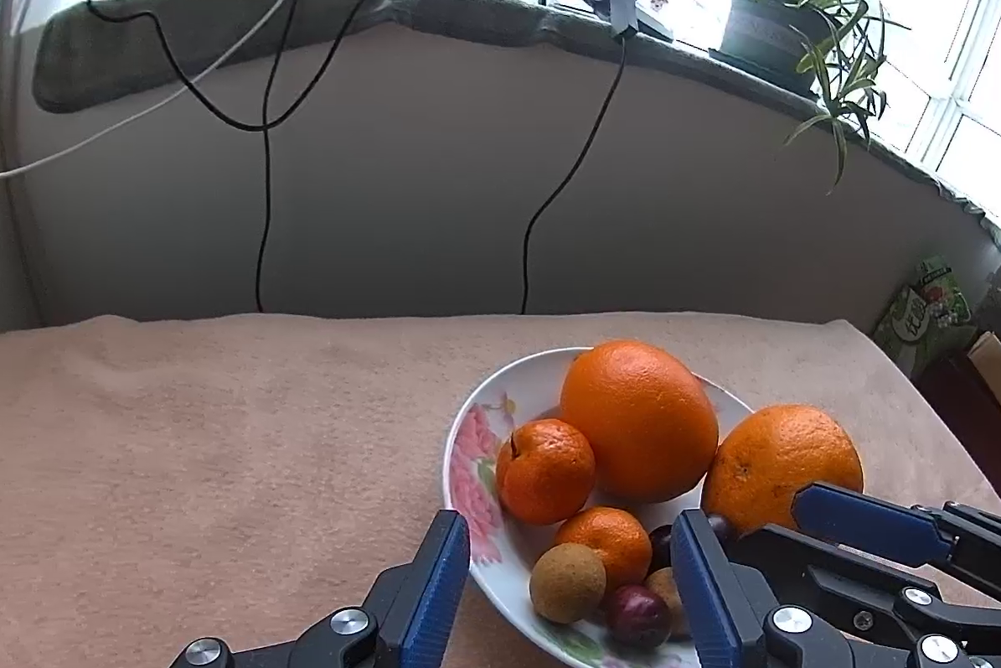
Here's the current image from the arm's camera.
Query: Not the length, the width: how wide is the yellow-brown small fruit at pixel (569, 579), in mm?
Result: Approximately 25 millimeters
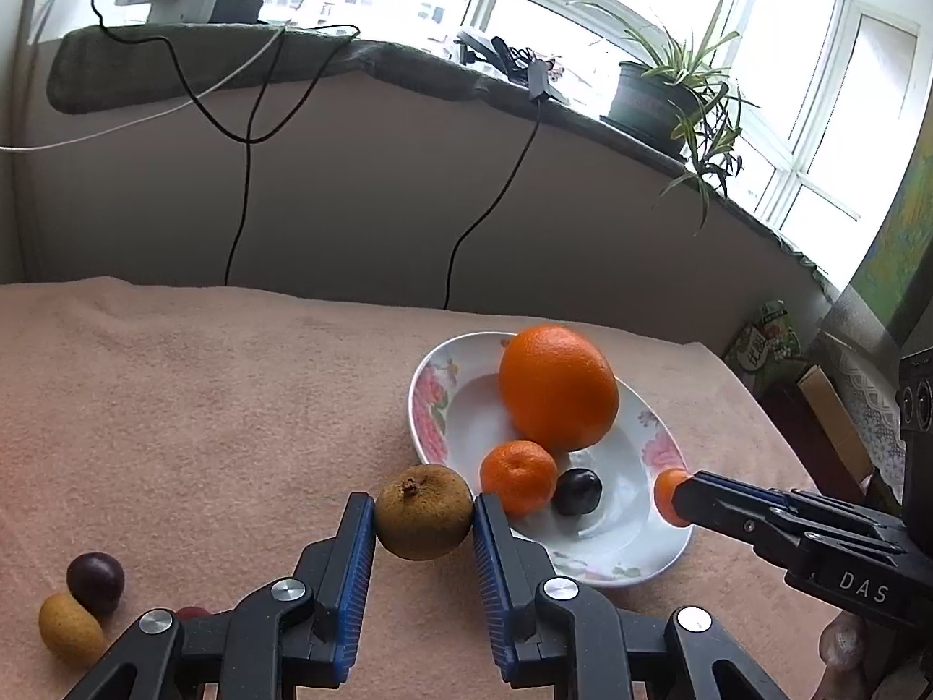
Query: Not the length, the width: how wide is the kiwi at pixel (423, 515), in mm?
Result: Approximately 25 millimeters
